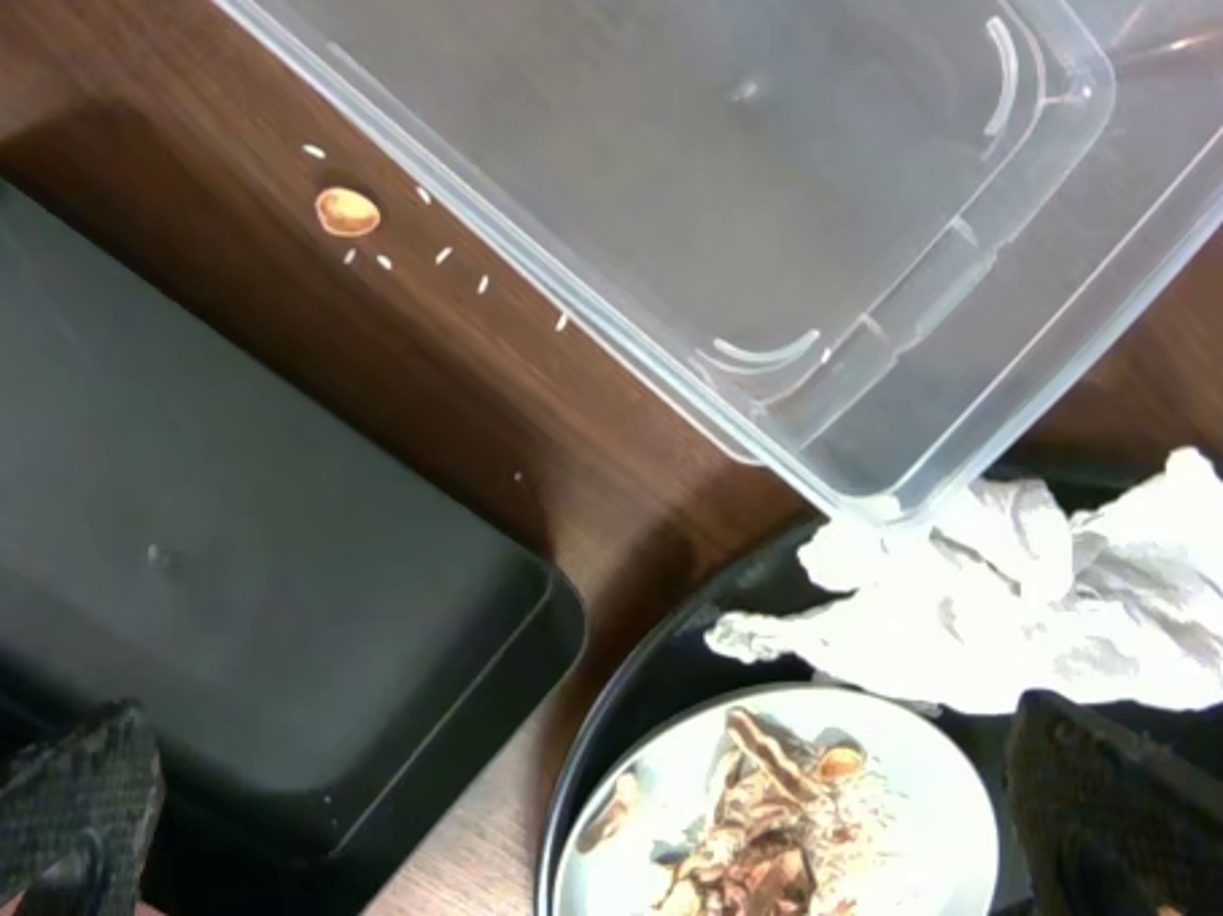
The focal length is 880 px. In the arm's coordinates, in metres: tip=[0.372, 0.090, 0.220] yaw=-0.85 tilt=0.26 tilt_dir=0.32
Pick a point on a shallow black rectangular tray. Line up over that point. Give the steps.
Shallow black rectangular tray: at (63, 524)
Going straight down, the gripper lands at: (523, 390)
Offset right in the image ≈ -0.166 m
Offset up in the image ≈ -0.048 m
Image right, in the arm's axes = (cos(yaw), sin(yaw)) = (cos(-0.85), sin(-0.85)) = (0.660, -0.751)
Image up, in the arm's axes = (-sin(yaw), cos(yaw)) = (0.751, 0.660)
Move = offset right × image right + offset up × image up = -0.166 × (0.660, -0.751) + (-0.048) × (0.751, 0.660) = (-0.146, 0.093) m
Goal = tip + move = (0.372, 0.090) + (-0.146, 0.093) = (0.226, 0.183) m
Distance to move = √((-0.146)² + 0.093²) = 0.173 m
Already lined up (within 0.02 m)? 0.173 ≥ 0.02, so no
